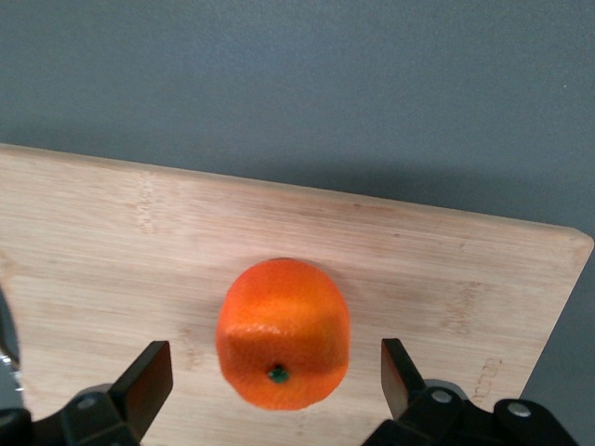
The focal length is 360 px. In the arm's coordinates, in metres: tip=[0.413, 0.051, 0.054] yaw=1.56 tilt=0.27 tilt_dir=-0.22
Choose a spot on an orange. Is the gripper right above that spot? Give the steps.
Orange: at (284, 334)
Spot straight below the gripper: (277, 363)
Offset right in the image ≈ 0.004 m
Offset up in the image ≈ 0.018 m
Image right, in the arm's axes = (cos(yaw), sin(yaw)) = (cos(1.56), sin(1.56)) = (0.011, 1.000)
Image up, in the arm's axes = (-sin(yaw), cos(yaw)) = (-1.000, 0.011)
Move = offset right * image right + offset up * image up = 0.004 * (0.011, 1.000) + 0.018 * (-1.000, 0.011) = (-0.018, 0.004) m
Goal = tip + move = (0.413, 0.051) + (-0.018, 0.004) = (0.395, 0.055) m
Distance to move = sqrt((-0.018)^2 + 0.004^2) = 0.018 m
Lined up (within 0.02 m)? 0.018 < 0.02, so yes
